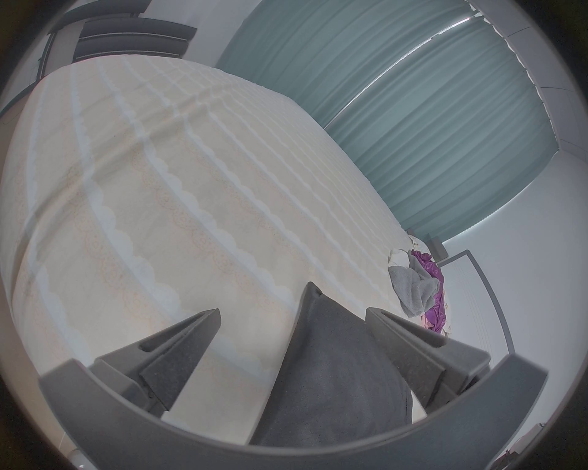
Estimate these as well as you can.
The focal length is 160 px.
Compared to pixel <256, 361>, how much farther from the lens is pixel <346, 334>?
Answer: 49 millimeters.
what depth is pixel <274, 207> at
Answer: 229 millimeters.
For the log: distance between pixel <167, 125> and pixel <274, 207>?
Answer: 200 millimeters.
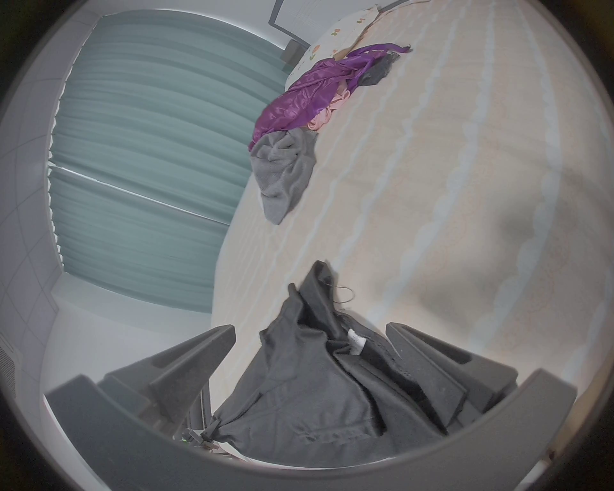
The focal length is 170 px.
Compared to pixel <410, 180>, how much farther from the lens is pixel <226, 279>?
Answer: 638 millimeters.
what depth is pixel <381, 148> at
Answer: 181 millimeters.
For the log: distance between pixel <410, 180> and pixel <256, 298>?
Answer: 377 millimeters.
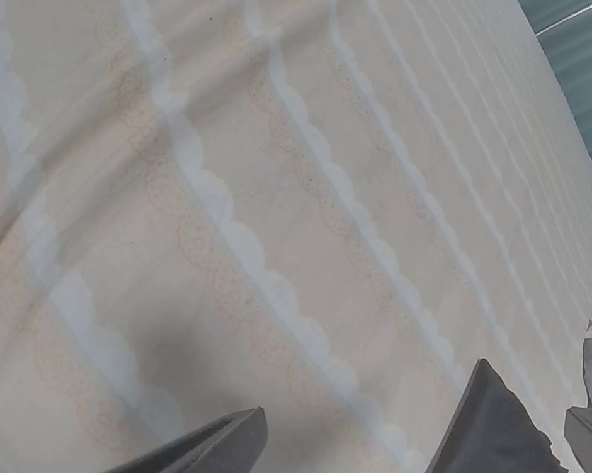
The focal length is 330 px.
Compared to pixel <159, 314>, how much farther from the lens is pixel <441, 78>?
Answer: 179 millimeters.
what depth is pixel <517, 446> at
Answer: 199 millimeters.
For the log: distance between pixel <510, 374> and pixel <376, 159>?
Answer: 239 millimeters.
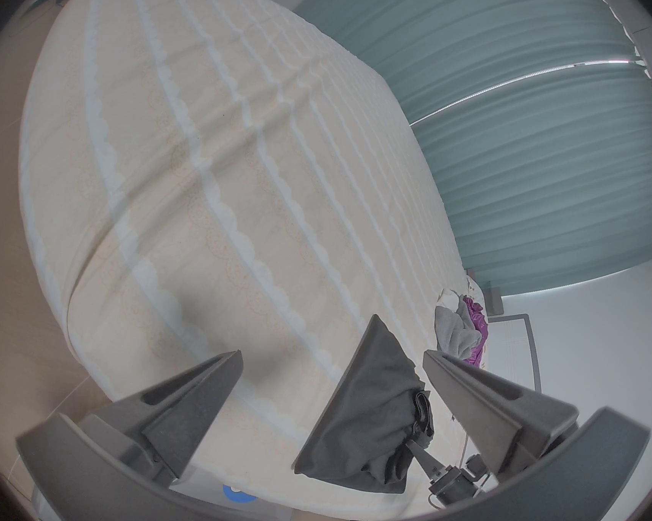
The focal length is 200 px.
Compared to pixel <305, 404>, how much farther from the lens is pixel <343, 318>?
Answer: 67 millimeters.
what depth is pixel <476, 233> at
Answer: 1350 millimeters.
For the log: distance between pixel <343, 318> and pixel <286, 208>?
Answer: 144 millimeters.
